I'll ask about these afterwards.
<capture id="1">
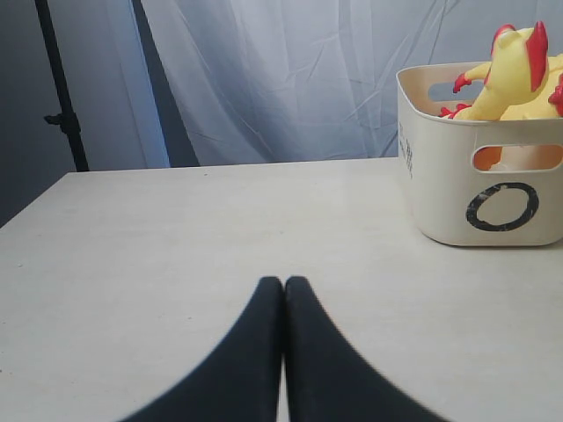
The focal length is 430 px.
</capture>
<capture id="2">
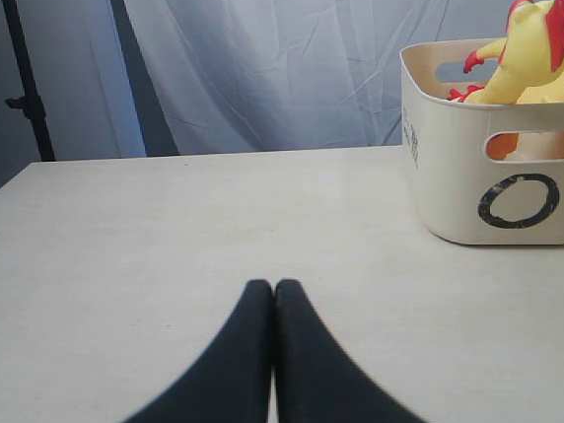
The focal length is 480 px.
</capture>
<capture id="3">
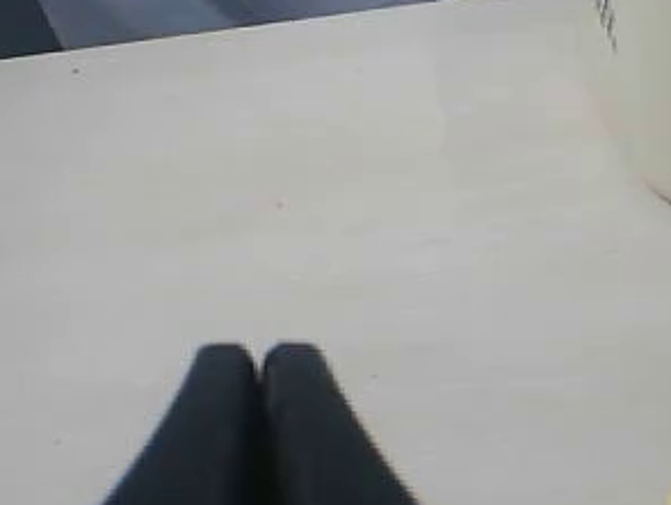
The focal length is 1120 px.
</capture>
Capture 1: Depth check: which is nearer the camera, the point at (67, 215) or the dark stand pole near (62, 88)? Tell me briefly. The point at (67, 215) is closest.
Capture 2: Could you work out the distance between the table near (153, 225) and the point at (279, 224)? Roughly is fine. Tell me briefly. My estimate is 14 cm.
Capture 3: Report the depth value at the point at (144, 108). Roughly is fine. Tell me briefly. Its depth is about 62 cm.
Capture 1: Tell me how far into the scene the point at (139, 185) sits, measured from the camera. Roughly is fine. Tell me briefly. The camera is 68 cm from the point at (139, 185).
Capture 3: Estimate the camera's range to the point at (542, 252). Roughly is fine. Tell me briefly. It's about 46 cm away.
